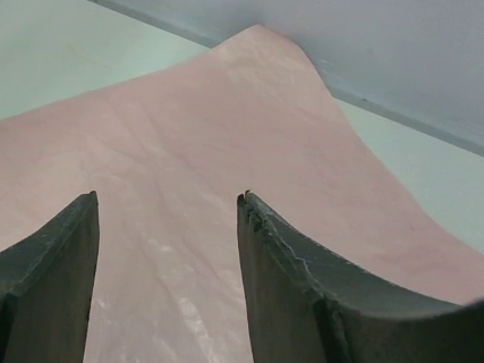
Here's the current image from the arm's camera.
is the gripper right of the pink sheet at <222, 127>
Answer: no
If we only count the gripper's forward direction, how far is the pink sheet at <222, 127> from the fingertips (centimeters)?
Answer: ~25.8 cm
